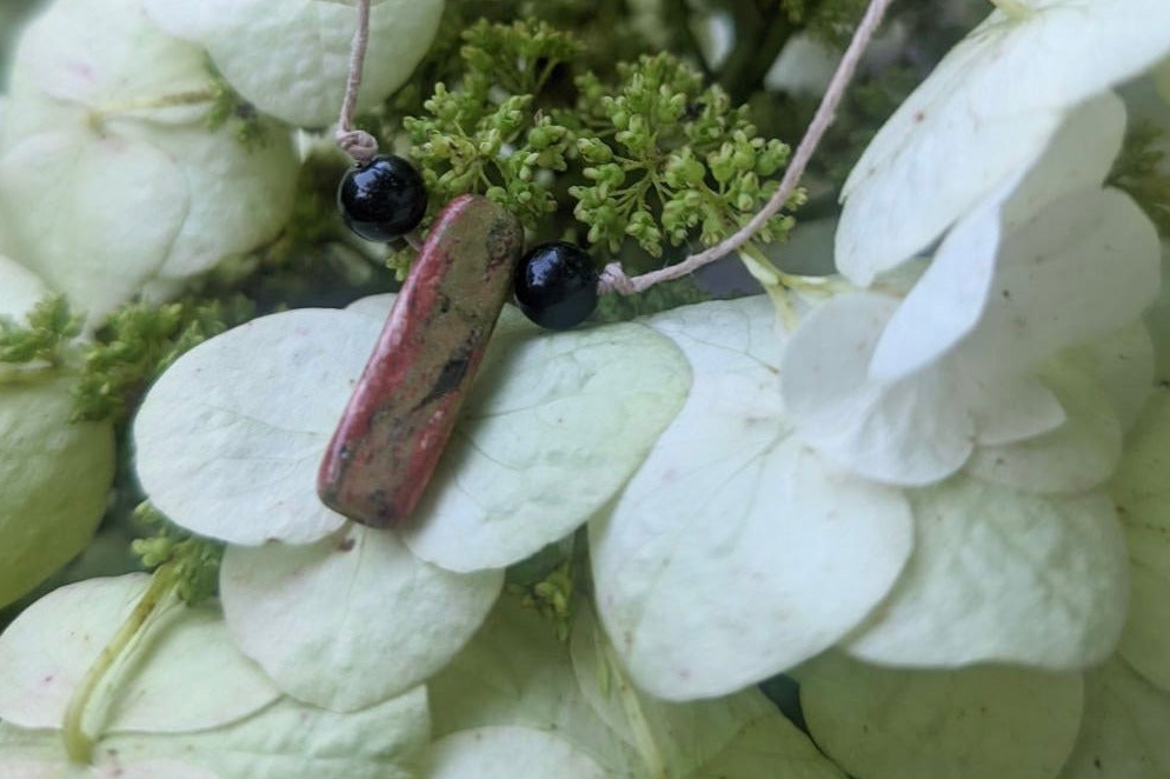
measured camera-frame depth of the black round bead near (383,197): 16 cm
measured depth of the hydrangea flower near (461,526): 15 cm
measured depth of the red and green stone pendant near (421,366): 15 cm
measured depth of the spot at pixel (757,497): 14 cm
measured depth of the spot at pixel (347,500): 15 cm
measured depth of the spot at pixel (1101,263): 14 cm
